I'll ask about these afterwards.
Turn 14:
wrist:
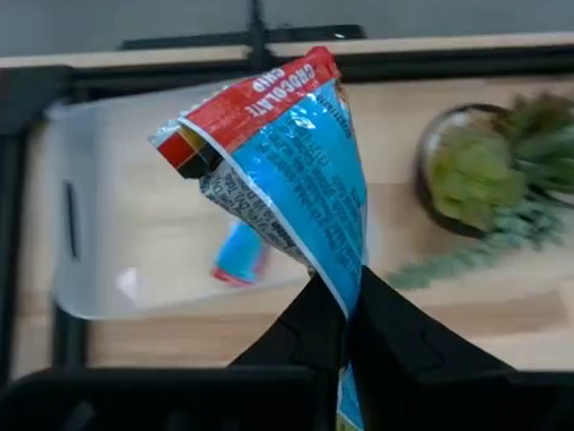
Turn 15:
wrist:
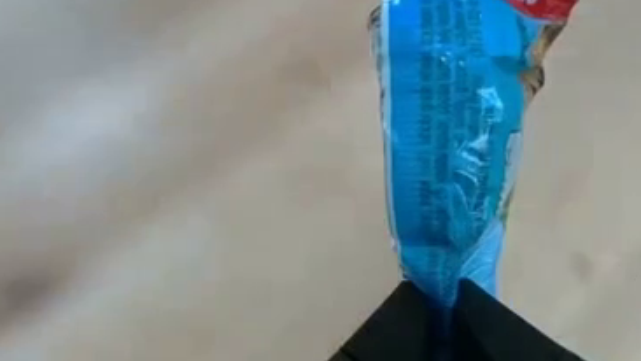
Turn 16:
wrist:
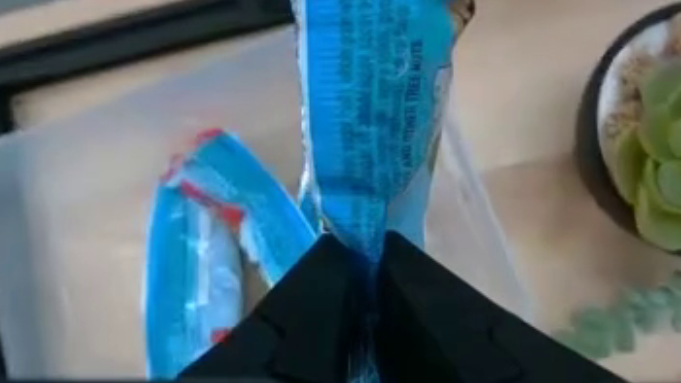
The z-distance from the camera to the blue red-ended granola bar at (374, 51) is 96mm.
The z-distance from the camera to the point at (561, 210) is 299mm.
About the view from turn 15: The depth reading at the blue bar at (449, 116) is 96mm.
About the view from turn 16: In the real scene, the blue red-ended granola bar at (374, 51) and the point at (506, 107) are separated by 224mm, point to point.
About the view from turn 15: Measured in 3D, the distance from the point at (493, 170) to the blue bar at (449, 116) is 12mm.
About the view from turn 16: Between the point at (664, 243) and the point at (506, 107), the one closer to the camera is the point at (664, 243).
